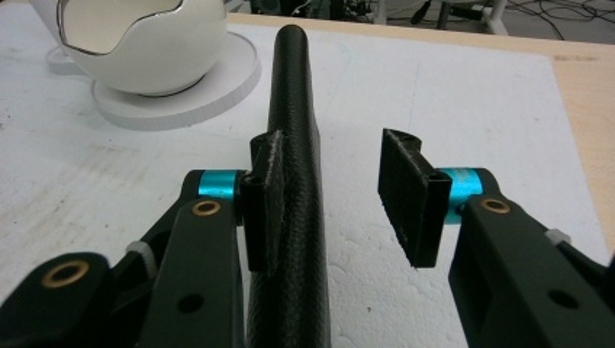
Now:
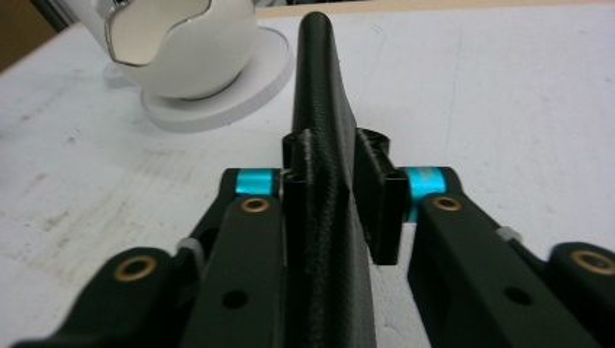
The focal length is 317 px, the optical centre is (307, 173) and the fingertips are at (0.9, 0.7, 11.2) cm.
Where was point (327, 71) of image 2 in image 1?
[303, 82]
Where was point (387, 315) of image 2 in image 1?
[342, 325]
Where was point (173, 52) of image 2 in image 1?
[136, 45]
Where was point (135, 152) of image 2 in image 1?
[80, 147]
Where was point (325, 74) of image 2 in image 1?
[302, 85]
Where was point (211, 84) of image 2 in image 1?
[173, 83]
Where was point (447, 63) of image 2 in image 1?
[405, 88]
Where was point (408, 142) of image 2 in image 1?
[367, 158]
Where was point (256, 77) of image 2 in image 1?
[221, 81]
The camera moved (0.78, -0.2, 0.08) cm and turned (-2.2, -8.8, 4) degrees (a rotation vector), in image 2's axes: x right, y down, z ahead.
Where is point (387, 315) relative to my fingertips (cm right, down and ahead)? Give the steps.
Same point in image 1: (342, 325)
Lens distortion: small
Without the rotation = (342, 325) rotated by (2.2, 8.8, -4) degrees = (402, 310)
Disparity in x = 402 - 387 = 15 px
Pixels from centre = 402 - 307 = 95 px
Depth = (focal length · move right - pixels from centre · move ahead) / disparity = (317 · 0.78 - 95 · 0.08) / 15 = (247.26 - 7.6) / 15 = 239.66 / 15 = 16.0 cm
Right of the camera = (x - centre x) · depth / focal length = (387 - 307) · 16.0 / 317 = 4.0 cm
Down from the camera = (y - centre y) · depth / focal length = (315 - 173) · 16.0 / 317 = 7.2 cm
Offset = (right, down, depth) - fingertips = (4.0, 7.2, 16.0) - (0.9, 0.7, 11.2) = (3.1, 6.5, 4.8) cm
Between the fingers? no
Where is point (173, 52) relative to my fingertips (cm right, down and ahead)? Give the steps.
Same point in image 1: (136, 45)
Lens distortion: small
Without the rotation = (136, 45) rotated by (2.2, 8.8, -4) degrees = (184, 50)
Disparity in x = 184 - 173 = 11 px
Pixels from centre = 184 - 307 = -123 px
Depth = (focal length · move right - pixels from centre · move ahead) / disparity = (317 · 0.78 - (-123) · 0.08) / 11 = (247.26 - (-9.84)) / 11 = 257.1 / 11 = 23.4 cm
Right of the camera = (x - centre x) · depth / focal length = (173 - 307) · 23.4 / 317 = -9.9 cm
Down from the camera = (y - centre y) · depth / focal length = (52 - 173) · 23.4 / 317 = -8.9 cm
Offset = (right, down, depth) - fingertips = (-9.9, -8.9, 23.4) - (0.9, 0.7, 11.2) = (-10.8, -9.6, 12.2) cm
Between the fingers? no
